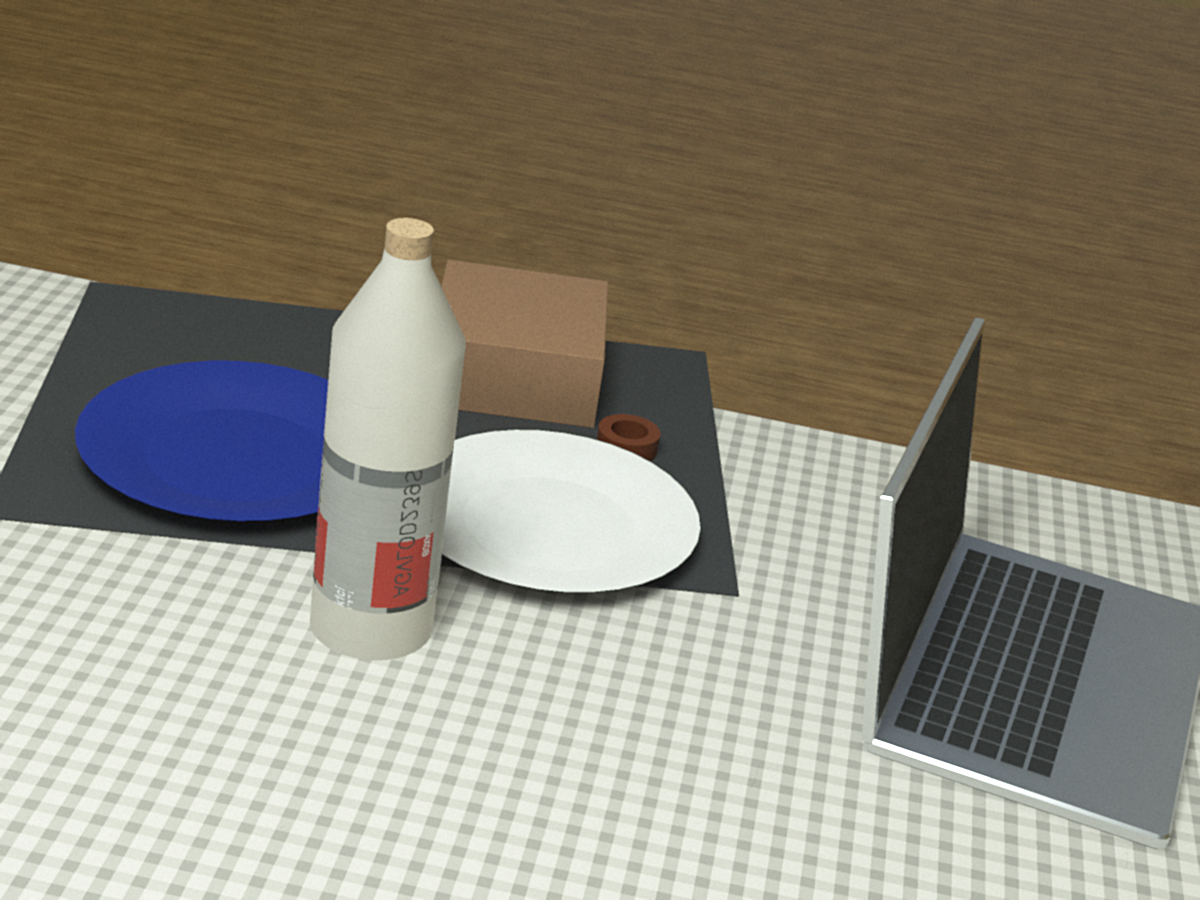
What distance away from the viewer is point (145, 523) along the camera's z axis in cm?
151.0

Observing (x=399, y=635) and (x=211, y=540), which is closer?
(x=399, y=635)

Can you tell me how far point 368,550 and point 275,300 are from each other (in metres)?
2.094

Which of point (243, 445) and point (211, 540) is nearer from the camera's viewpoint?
point (211, 540)

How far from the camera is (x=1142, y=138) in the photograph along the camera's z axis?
185.90 inches

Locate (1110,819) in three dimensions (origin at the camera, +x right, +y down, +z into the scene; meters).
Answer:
(0.342, 0.247, 1.347)

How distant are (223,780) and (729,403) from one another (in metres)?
2.090

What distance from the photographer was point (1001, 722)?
142.2 cm

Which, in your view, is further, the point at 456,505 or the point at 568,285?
the point at 568,285

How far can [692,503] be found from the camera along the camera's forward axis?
5.273 feet

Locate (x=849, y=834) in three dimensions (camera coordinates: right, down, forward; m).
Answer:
(0.163, 0.251, 1.314)

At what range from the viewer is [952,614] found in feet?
5.035

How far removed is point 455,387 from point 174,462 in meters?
0.353

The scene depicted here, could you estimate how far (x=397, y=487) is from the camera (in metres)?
1.336

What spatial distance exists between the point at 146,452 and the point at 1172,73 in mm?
4163

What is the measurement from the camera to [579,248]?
3745mm

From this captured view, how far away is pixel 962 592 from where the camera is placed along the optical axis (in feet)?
5.130
